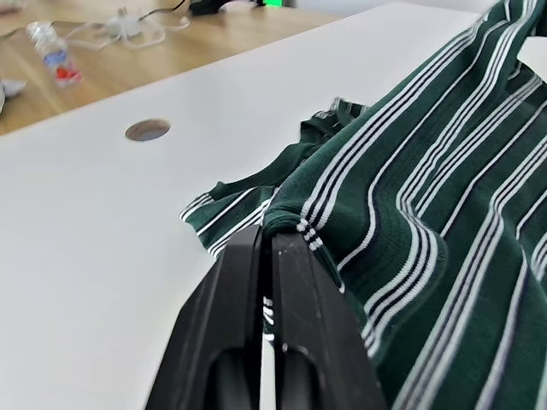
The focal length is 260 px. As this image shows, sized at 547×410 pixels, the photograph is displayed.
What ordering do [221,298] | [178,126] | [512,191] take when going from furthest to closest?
[178,126] > [512,191] > [221,298]

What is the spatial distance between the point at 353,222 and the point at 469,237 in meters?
0.106

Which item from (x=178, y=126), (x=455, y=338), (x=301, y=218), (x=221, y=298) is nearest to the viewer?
(x=221, y=298)

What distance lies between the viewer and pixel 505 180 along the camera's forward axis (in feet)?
0.621

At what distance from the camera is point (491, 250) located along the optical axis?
0.158 m

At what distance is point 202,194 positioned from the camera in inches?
8.72

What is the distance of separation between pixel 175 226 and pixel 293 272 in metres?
0.163

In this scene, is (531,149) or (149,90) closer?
(531,149)

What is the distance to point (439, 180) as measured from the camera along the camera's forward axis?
7.00 inches

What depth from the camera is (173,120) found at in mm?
325

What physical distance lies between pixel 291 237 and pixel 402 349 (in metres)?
0.088

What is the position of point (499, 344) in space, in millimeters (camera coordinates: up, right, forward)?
(-62, 110, 127)

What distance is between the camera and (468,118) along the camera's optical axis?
0.192 m

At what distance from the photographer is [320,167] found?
12.1 centimetres

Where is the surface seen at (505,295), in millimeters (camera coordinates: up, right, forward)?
(-42, 126, 142)

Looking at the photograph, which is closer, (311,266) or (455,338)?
(311,266)

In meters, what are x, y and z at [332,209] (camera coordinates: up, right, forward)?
(0.004, 0.023, 0.106)

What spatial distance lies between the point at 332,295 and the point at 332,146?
0.098 m

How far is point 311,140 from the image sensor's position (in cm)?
25.5

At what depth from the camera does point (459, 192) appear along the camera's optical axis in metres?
0.179

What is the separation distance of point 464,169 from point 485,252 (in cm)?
6.3

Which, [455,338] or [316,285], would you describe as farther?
[455,338]

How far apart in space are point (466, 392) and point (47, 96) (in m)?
0.584
